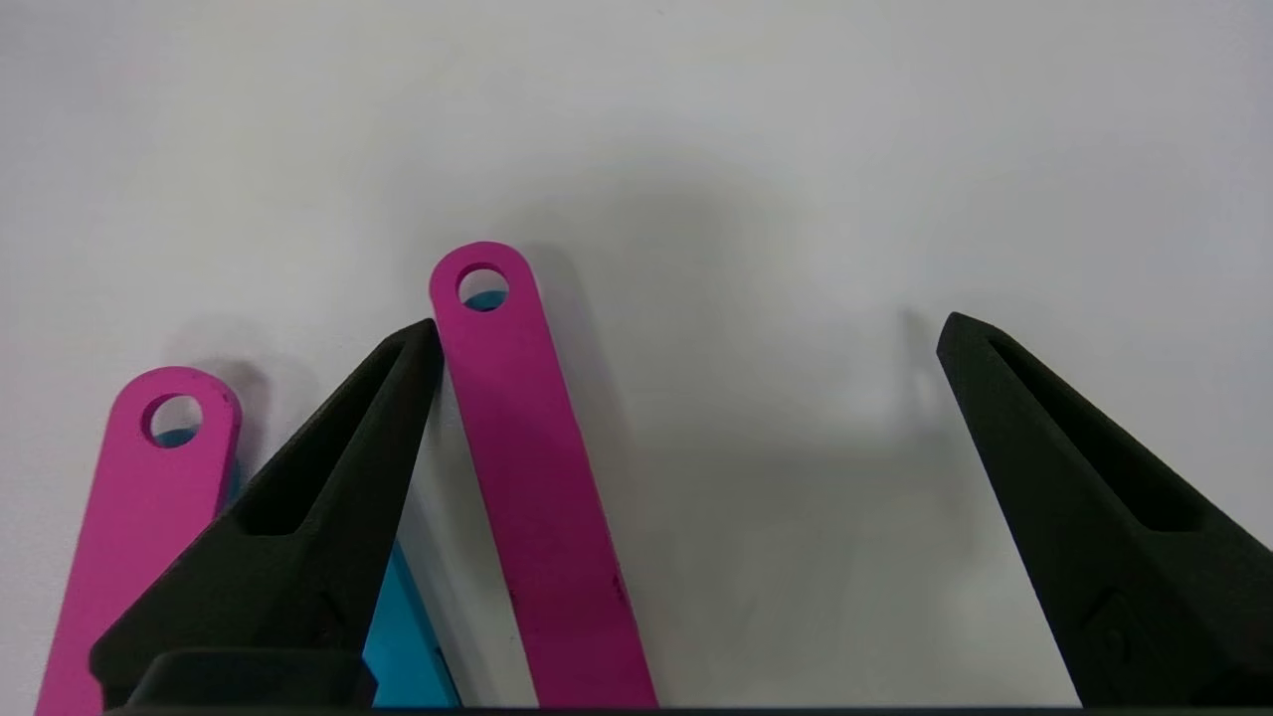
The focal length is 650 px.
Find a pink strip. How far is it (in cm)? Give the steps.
Position in the image: (581, 639)
Edge pixels: (483, 497), (589, 468)
Span in the image = sqrt((589 - 483)**2 + (497 - 468)**2) = 110 px
Actual span ~ 1.9 cm
Distance from the camera = focal length * actual span / span in the image = 650 * 1.9 / 110 = 11.2 cm
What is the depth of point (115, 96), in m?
0.13
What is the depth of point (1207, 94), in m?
0.17
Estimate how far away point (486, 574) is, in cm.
12.4
